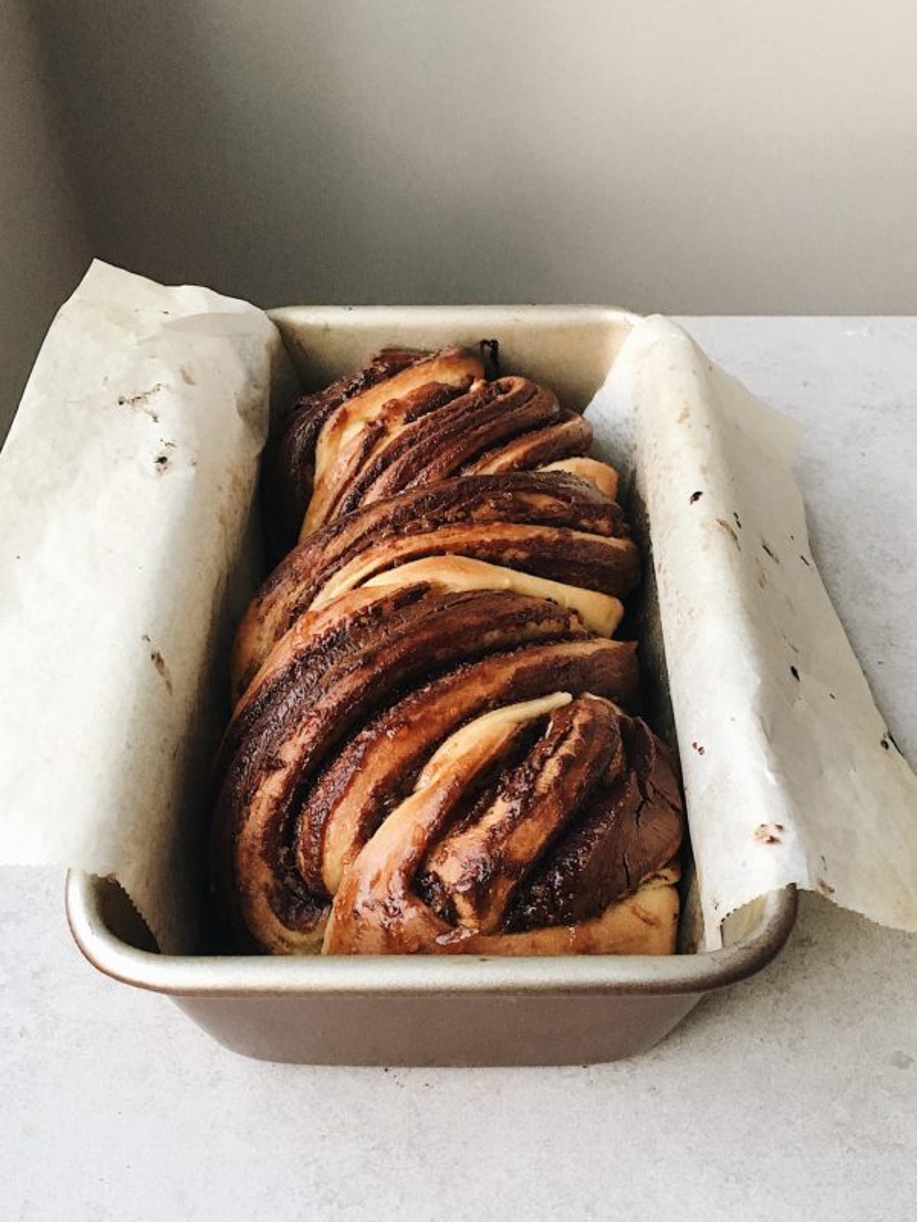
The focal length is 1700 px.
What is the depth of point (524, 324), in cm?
49.9
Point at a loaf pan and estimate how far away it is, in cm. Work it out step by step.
Pixel: (445, 984)
Edges: (421, 1063), (494, 306)
Size in the image = √((494 − 421)² + (1063 − 306)²) = 761 px
Real size ≈ 16.0 cm
Distance = focal length × real size ÷ size in the image = 1700 × 16.0 ÷ 761 = 35.7 cm
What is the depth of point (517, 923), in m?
0.365
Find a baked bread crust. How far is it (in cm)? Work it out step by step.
Pixel: (442, 688)
Edges: (419, 353), (456, 949)
Size in the image = √((456 − 419)² + (949 − 353)²) = 597 px
Real size ≈ 13.9 cm
Distance = focal length × real size ÷ size in the image = 1700 × 13.9 ÷ 597 = 39.6 cm
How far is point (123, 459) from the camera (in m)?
0.438
